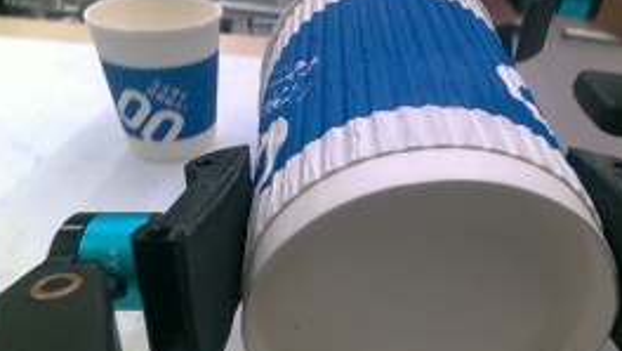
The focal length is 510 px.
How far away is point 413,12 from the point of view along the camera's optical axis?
0.102 meters

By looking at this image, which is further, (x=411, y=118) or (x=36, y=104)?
(x=36, y=104)

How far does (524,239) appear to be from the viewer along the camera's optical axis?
0.068 m

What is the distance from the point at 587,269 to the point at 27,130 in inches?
15.40

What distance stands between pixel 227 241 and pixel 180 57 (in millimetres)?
242

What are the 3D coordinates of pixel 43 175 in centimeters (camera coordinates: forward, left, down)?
(33.2, 16.4, 0.0)

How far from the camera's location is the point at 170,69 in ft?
1.010

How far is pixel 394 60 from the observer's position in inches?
3.51

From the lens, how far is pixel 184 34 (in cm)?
29.9

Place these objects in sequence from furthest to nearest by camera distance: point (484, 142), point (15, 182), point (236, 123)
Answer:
1. point (236, 123)
2. point (15, 182)
3. point (484, 142)

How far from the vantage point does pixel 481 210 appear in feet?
0.217

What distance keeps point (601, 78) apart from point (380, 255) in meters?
0.390

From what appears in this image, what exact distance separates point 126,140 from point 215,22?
11.3 centimetres

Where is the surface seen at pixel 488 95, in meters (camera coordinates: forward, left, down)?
(0.082, -0.029, -0.013)

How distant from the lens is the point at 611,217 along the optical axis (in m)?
0.073

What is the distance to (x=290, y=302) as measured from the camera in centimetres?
7.6

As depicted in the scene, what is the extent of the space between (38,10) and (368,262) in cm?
274.0

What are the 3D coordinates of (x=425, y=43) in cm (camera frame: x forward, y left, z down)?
(9.3, -2.1, -2.4)

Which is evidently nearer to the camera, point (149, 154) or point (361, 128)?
point (361, 128)

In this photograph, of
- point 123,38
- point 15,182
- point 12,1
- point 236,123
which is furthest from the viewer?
point 12,1

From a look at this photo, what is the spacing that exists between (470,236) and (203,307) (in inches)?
1.59

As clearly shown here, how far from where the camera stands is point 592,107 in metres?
0.375

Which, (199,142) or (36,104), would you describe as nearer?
(199,142)
